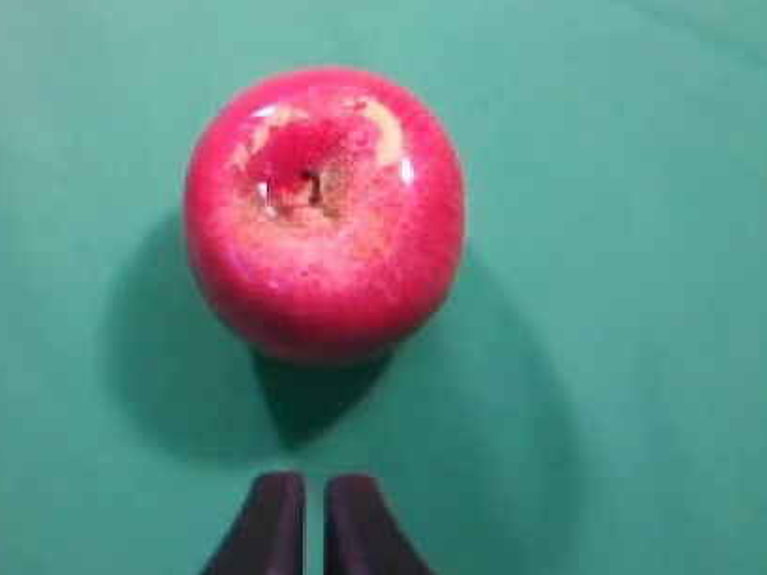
> how wide would u say the apple @ x=322, y=215 is
Use centimeters. No need to be exact.
Around 7 cm, I'd say.
> What depth would a depth sensor at the camera report for the apple @ x=322, y=215 in centimeters? No need to be exact.
23 cm from the camera.
